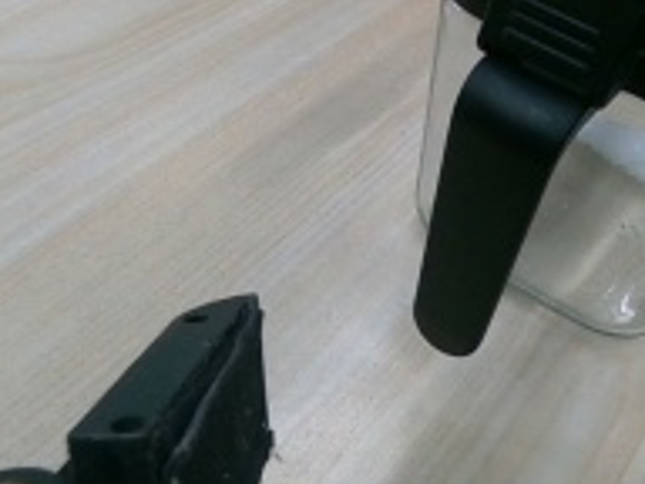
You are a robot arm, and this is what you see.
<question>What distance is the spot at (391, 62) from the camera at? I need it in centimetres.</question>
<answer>Looks like 24.1 cm.</answer>
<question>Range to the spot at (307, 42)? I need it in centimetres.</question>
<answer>Its depth is about 24.6 cm.</answer>
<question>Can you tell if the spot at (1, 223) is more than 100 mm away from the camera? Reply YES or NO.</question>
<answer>YES</answer>
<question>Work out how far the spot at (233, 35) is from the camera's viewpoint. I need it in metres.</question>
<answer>0.246 m, roughly.</answer>
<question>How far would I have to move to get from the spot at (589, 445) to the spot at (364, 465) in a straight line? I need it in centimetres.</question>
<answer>Straight line: 5.0 cm.</answer>
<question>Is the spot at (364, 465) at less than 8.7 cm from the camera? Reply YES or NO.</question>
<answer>NO</answer>
